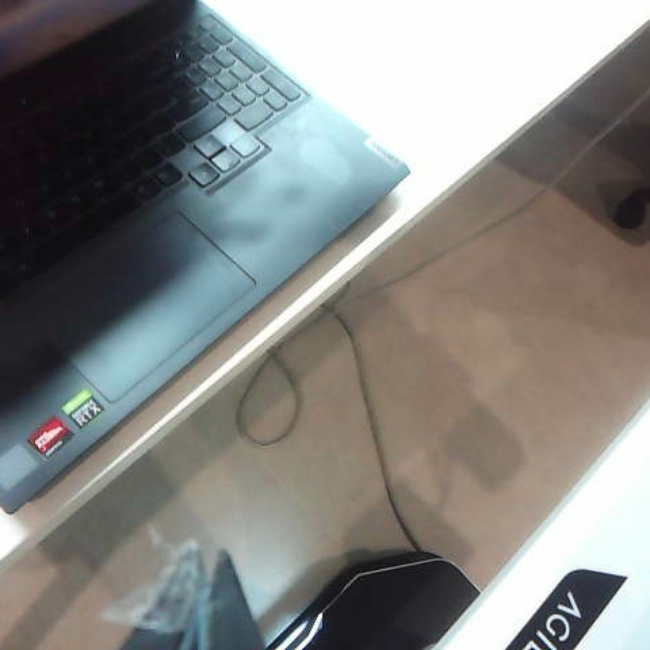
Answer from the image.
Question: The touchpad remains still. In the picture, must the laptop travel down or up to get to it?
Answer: Down

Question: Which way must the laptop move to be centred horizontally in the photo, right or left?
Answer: Right

